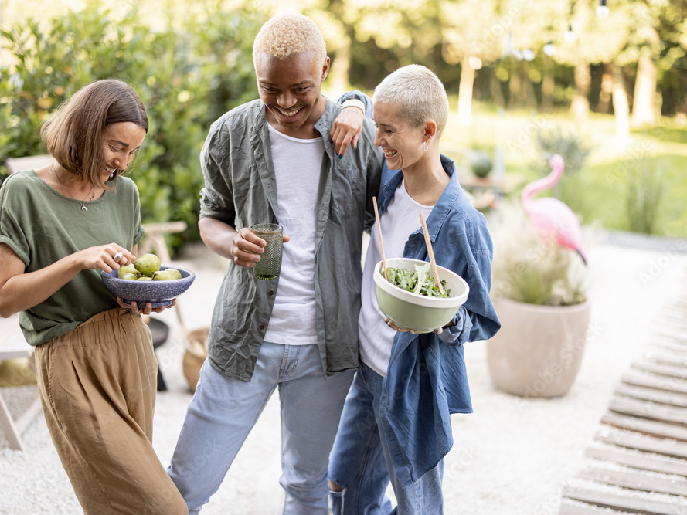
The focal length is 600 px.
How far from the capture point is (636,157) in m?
7.71

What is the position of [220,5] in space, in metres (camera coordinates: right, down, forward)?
(-1.29, -2.64, 6.27)

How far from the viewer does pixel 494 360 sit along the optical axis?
3813 mm

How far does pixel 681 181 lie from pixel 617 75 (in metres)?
3.38

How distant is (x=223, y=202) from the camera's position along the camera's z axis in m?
1.96

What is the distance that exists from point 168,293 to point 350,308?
0.56 m

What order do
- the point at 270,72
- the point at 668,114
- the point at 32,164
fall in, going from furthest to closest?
the point at 668,114, the point at 32,164, the point at 270,72

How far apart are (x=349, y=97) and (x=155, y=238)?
2.41 metres

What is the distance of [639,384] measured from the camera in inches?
156

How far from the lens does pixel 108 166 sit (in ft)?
5.35

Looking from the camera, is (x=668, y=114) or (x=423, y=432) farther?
(x=668, y=114)

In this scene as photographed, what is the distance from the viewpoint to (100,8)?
15.7ft

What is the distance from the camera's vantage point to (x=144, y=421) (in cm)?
179

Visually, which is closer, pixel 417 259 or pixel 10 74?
pixel 417 259

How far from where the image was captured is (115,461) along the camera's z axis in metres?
1.57

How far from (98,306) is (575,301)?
9.70 feet

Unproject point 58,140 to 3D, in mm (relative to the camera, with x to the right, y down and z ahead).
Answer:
(-752, -310, 1578)

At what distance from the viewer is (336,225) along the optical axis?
185 cm

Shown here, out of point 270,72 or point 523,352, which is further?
point 523,352

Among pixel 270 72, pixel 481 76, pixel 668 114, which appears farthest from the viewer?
pixel 481 76

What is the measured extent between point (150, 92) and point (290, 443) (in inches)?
160

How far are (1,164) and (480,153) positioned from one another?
6.13 m

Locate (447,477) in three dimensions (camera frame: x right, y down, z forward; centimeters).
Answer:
(51, 108, 296)
